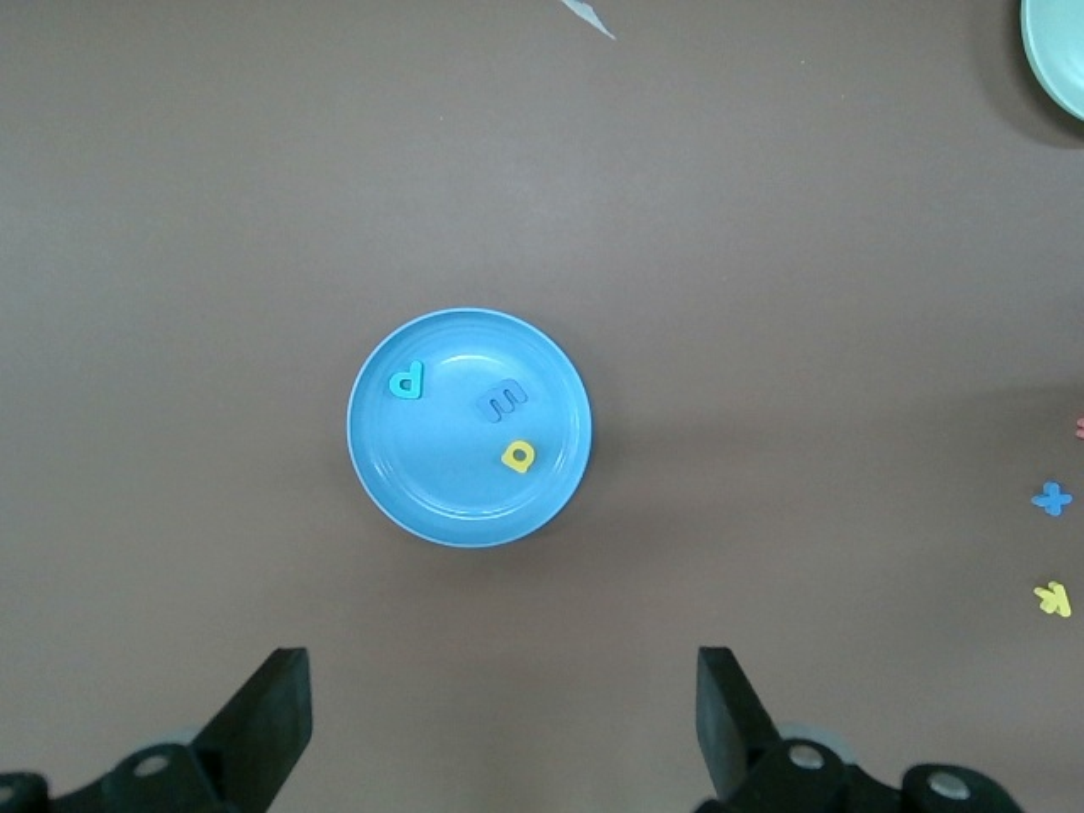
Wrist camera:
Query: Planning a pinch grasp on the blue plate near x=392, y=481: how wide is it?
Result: 19.8 cm
